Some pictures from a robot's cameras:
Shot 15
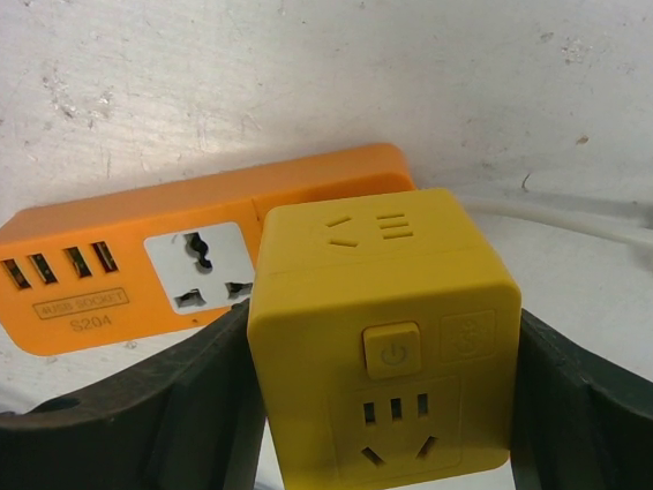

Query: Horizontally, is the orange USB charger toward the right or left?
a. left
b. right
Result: a. left
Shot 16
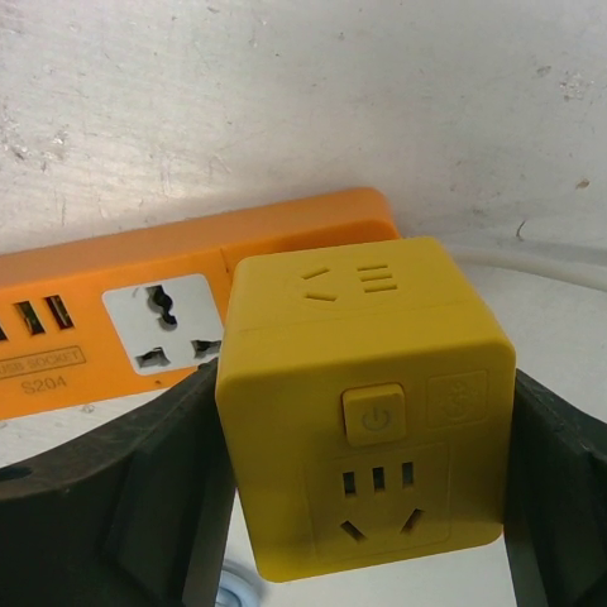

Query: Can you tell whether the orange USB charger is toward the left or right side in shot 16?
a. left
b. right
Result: a. left
